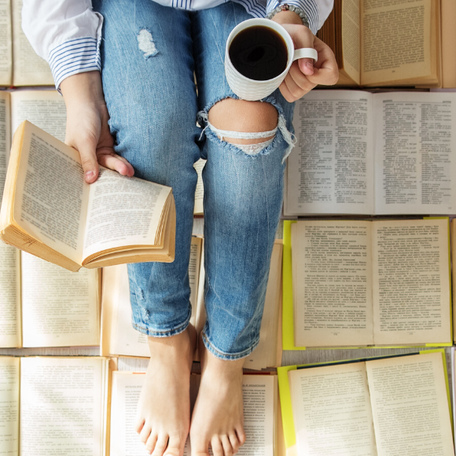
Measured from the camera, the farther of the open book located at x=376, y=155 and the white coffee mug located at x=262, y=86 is the open book.
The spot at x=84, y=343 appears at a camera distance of 0.949 m.
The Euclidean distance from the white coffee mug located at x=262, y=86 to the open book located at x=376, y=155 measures 0.472 m.
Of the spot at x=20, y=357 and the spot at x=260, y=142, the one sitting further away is the spot at x=20, y=357.
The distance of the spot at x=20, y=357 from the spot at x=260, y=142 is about 0.564 m.
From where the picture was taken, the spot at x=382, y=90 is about 0.963 m away.
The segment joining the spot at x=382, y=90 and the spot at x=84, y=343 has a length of 0.672 m.
